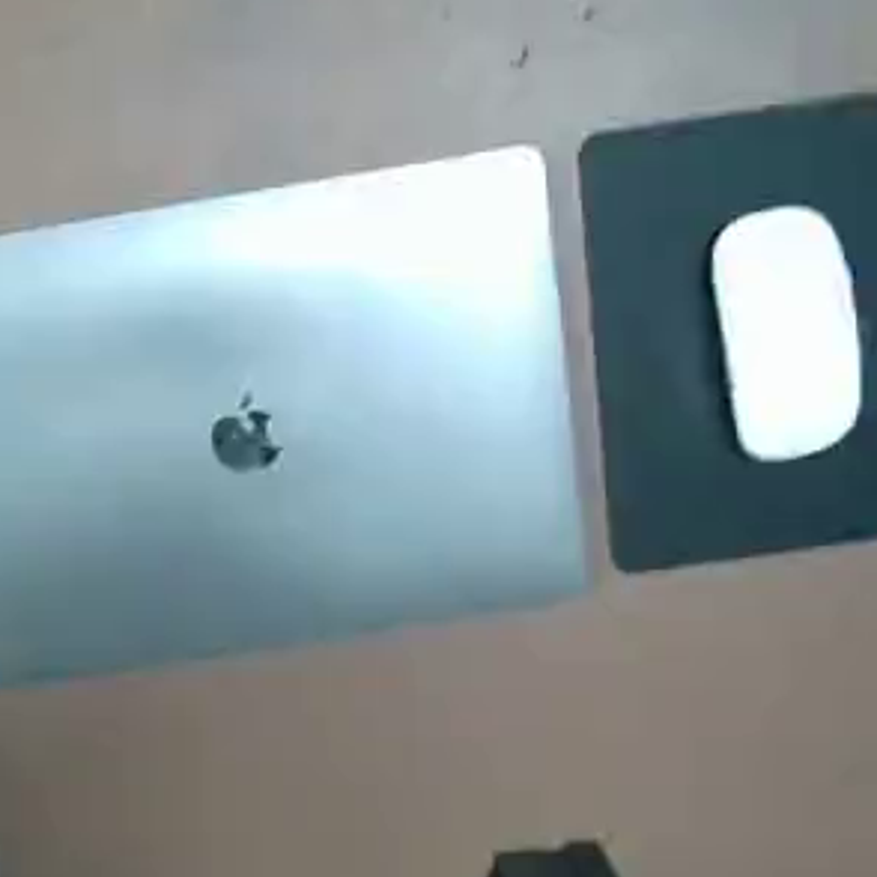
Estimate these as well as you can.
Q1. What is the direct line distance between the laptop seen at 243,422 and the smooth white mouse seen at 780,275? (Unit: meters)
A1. roughly 0.249 m

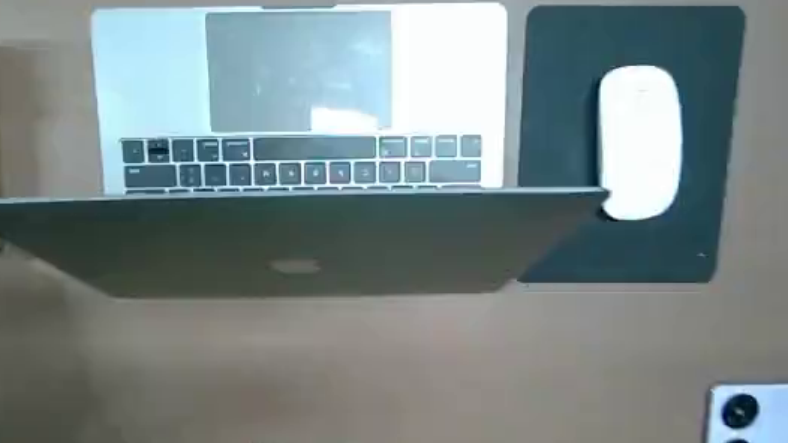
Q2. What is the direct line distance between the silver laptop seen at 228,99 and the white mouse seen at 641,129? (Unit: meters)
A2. roughly 0.305 m

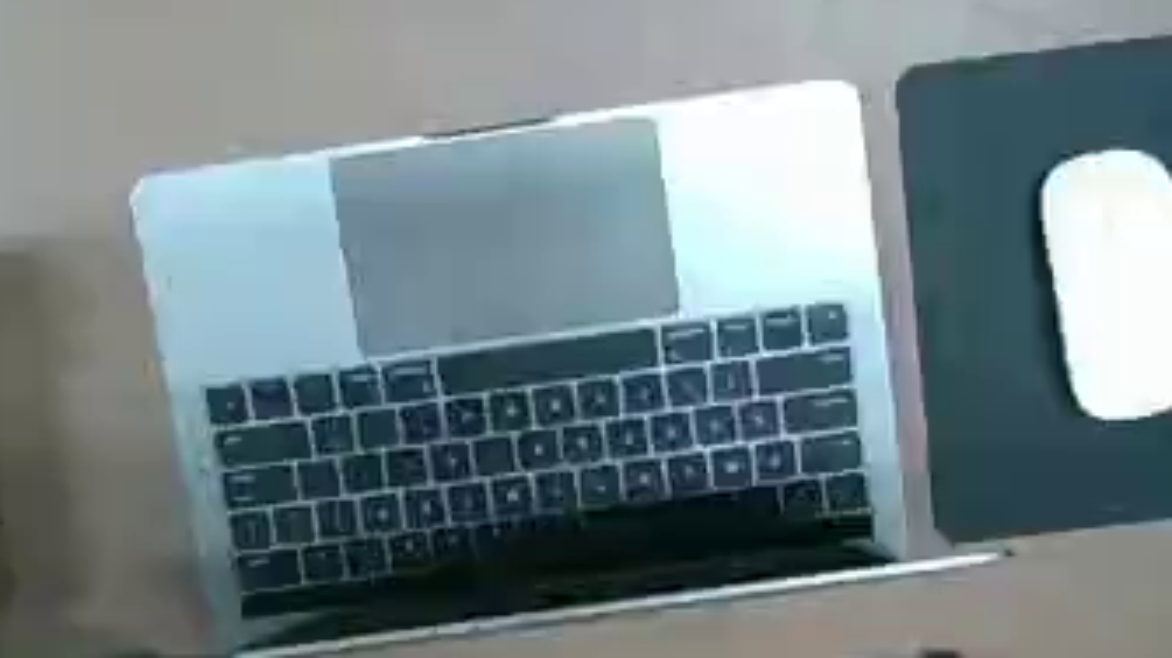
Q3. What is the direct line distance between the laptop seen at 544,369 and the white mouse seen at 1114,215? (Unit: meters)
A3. roughly 0.244 m

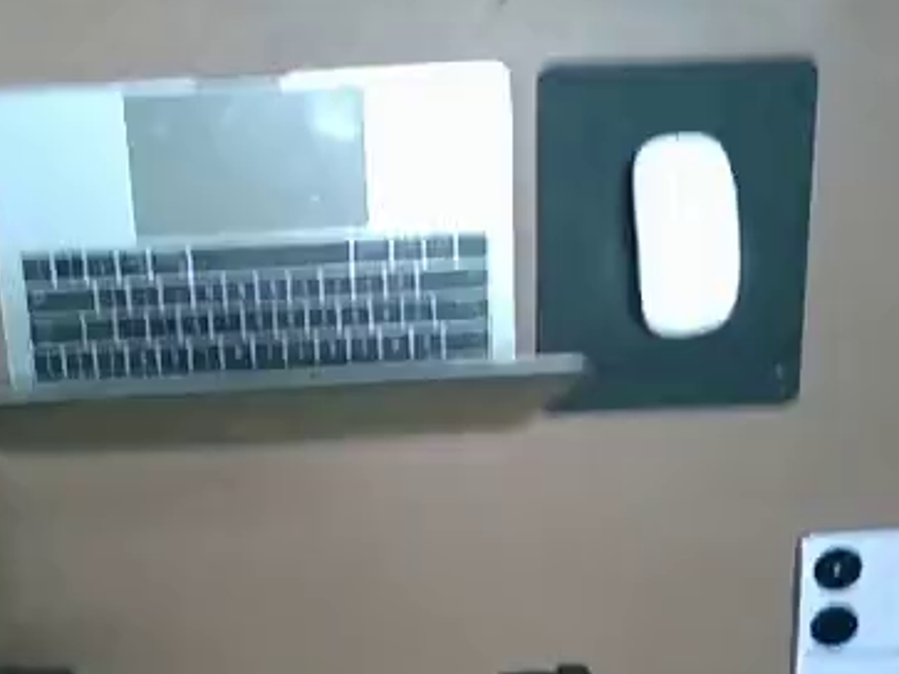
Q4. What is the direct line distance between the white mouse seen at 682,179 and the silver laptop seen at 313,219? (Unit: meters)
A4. roughly 0.212 m

